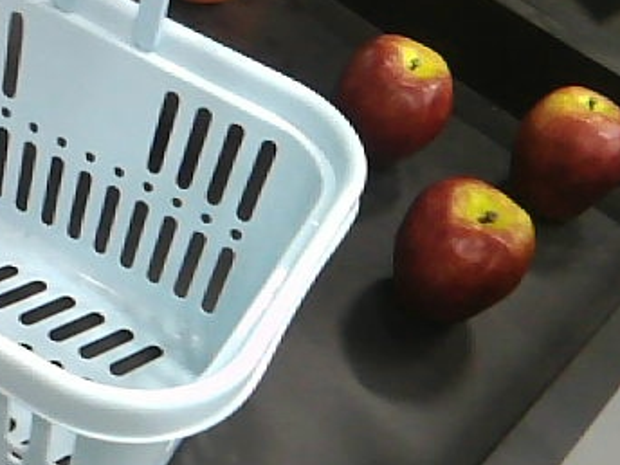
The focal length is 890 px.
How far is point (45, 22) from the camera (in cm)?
39.6
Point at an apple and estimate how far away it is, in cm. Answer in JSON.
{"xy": [465, 240], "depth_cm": 47.0}
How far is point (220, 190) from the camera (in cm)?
43.7
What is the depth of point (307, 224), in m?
0.341
